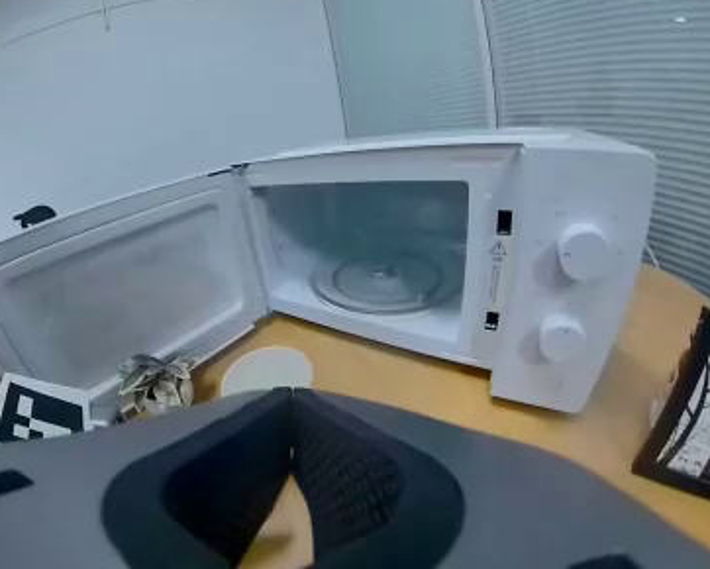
Between point (499, 122) and the cup at (265, 369), the greater distance from the camera belongs to point (499, 122).
Between point (297, 197) and point (297, 40), the greater distance from the camera belongs to point (297, 40).
Between point (71, 362) and point (475, 10), the greater distance from the camera belongs to point (475, 10).
Between point (89, 328) and point (450, 14), the greater distance from the camera belongs to point (450, 14).
The 3D distance between the cup at (265, 369) and point (499, 122) comes to 105.7 centimeters.
Point (450, 14) and point (297, 197) sit about 101.5 centimeters from each other.
The direct distance between point (71, 362) and point (475, 10) works out to 134.8 centimeters.
